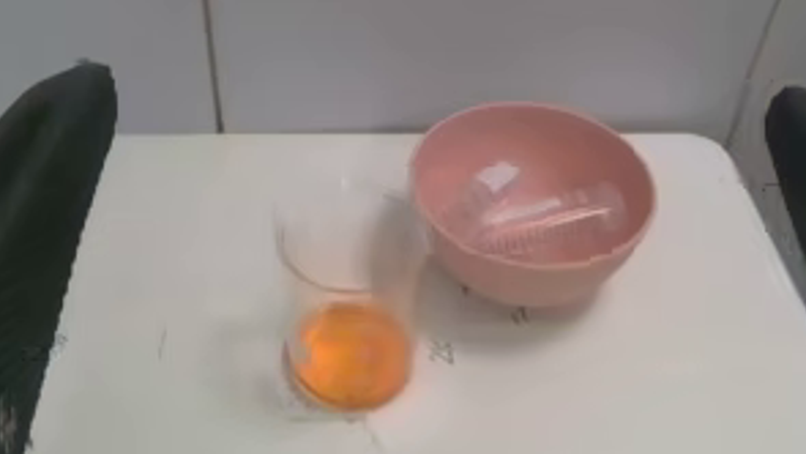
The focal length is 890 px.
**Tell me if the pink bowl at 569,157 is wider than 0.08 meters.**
yes

